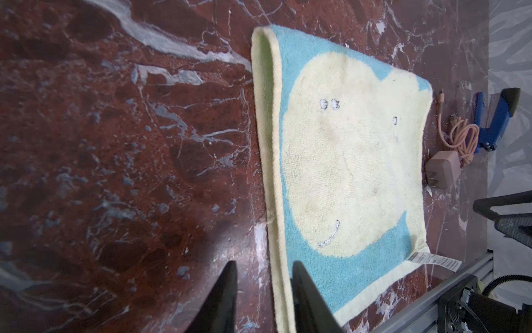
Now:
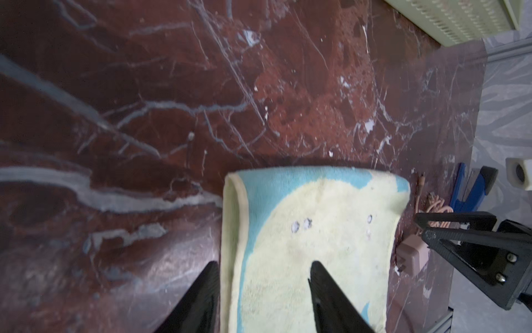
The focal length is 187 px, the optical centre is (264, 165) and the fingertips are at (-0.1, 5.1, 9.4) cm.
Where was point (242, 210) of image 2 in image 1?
[274, 56]
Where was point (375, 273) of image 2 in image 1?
[408, 180]
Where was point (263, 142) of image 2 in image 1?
[282, 16]
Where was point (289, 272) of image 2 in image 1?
[324, 150]
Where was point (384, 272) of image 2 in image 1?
[417, 182]
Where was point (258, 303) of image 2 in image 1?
[299, 170]
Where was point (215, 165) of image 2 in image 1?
[240, 27]
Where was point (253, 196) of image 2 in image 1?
[283, 42]
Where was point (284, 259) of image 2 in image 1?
[318, 134]
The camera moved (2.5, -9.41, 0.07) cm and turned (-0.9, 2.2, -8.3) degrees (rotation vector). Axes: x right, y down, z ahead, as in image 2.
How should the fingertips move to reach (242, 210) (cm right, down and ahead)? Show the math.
Same point in image 1: (274, 56)
Lens distortion: small
With the camera's turn undone = (274, 56) rotated by (0.9, -2.2, 8.3) degrees = (283, 54)
Shift in y = 54 - 210 = -156 px
Pixels from centre = 54 - 165 = -111 px
Depth = (focal length × move down - pixels from centre × move ahead) / shift = (187 × (-9.41) - (-111) × 0.07) / (-156) = (-1759.67 - (-7.77)) / (-156) = -1751.9 / (-156) = 11.2 cm
Right of the camera ≈ -1.4 cm
Down from the camera ≈ 2.5 cm
Offset = (right, down, depth) - fingertips = (-1.4, 2.5, 11.2) - (-0.1, 5.1, 9.4) = (-1.3, -2.6, 1.8) cm
If I closed now, would that point be between the fingertips? no
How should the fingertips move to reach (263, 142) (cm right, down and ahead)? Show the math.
Same point in image 1: (282, 16)
Lens distortion: small
With the camera's turn undone = (282, 16) rotated by (0.9, -2.2, 8.3) degrees = (297, 16)
Shift in y = 16 - 142 = -126 px
Pixels from centre = 16 - 165 = -149 px
Depth = (focal length × move down - pixels from centre × move ahead) / shift = (187 × (-9.41) - (-149) × 0.07) / (-126) = (-1759.67 - (-10.43)) / (-126) = -1749.24 / (-126) = 13.9 cm
Right of the camera = (x - centre x) × depth / focal length = (263 - 264) × 13.9 / 187 = -0.1 cm
Down from the camera = (y - centre y) × depth / focal length = (142 - 165) × 13.9 / 187 = -1.7 cm
Offset = (right, down, depth) - fingertips = (-0.1, -1.7, 13.9) - (-0.1, 5.1, 9.4) = (0.0, -6.8, 4.5) cm
If I closed now, would that point be between the fingertips? no
